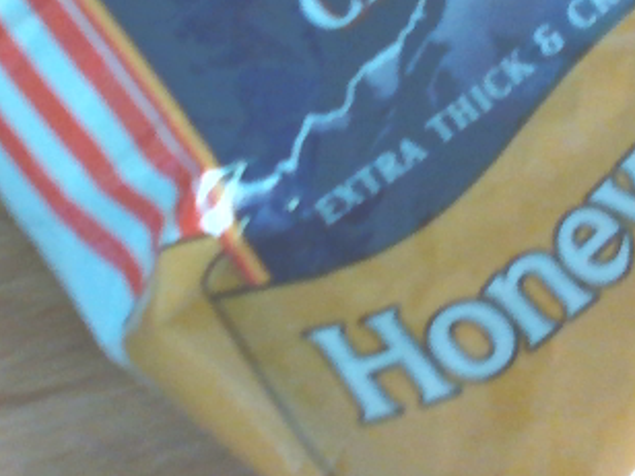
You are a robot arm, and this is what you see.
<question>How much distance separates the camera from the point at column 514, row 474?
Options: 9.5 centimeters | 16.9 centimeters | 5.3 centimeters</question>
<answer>16.9 centimeters</answer>
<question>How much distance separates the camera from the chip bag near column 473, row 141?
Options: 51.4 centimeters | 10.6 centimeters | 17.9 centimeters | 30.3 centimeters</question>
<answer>17.9 centimeters</answer>
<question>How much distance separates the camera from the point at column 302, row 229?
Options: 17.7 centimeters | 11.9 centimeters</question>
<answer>17.7 centimeters</answer>
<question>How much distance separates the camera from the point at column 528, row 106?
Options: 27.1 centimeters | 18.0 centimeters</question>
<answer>18.0 centimeters</answer>
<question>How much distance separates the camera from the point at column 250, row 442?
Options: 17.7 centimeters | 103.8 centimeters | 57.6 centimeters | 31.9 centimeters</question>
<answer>17.7 centimeters</answer>
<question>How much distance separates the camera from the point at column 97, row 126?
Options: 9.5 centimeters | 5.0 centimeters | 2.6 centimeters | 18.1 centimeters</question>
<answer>18.1 centimeters</answer>
